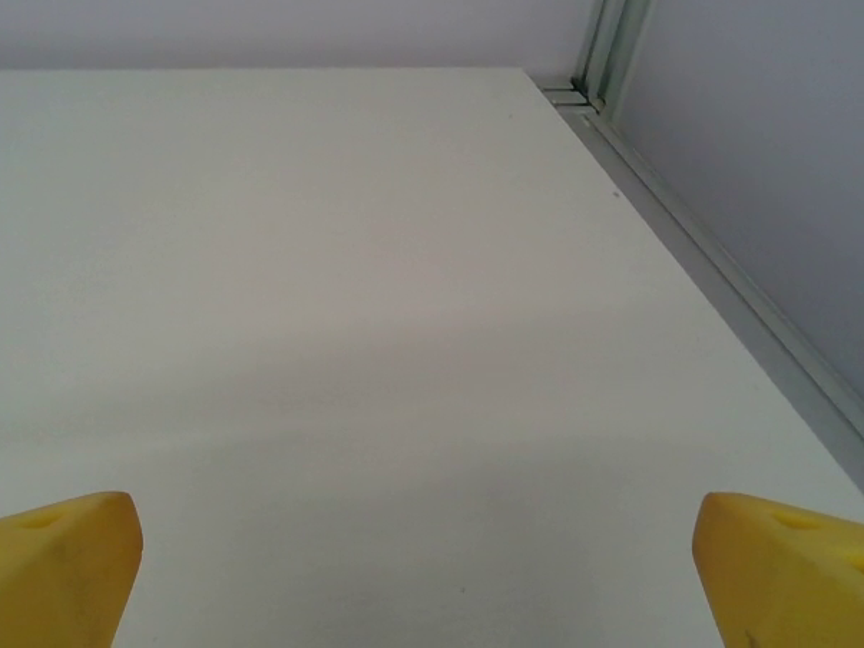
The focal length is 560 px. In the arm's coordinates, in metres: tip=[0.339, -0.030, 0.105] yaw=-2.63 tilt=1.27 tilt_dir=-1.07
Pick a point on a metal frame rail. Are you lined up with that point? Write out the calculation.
Metal frame rail: pixel (732, 275)
Where the gripper would land if lowered straight down: below the picture
Offset right in the picture ≈ 0.193 m
Offset up in the picture ≈ 0.214 m
Picture right, in the arm's axes = (cos(yaw), sin(yaw)) = (cos(-2.63), sin(-2.63)) = (-0.872, -0.490)
Picture up, in the arm's axes = (-sin(yaw), cos(yaw)) = (0.490, -0.872)
Move = offset right × picture right + offset up × picture up = 0.193 × (-0.872, -0.490) + 0.214 × (0.490, -0.872) = (-0.063, -0.281) m
Target = tip + move = (0.339, -0.030) + (-0.063, -0.281) = (0.276, -0.311) m
Distance to move = √((-0.063)² + (-0.281)²) = 0.288 m
Lined up (within 0.02 m)? 0.288 ≥ 0.02, so no
